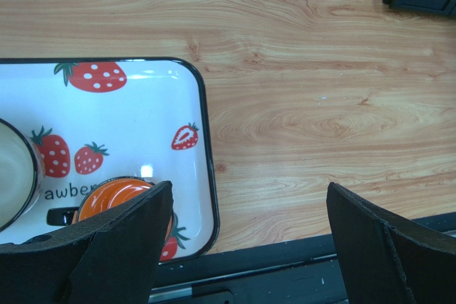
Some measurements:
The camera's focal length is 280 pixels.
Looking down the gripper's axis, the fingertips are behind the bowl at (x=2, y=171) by 0.10 metres.
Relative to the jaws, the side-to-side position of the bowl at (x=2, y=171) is 0.28 metres to the left.
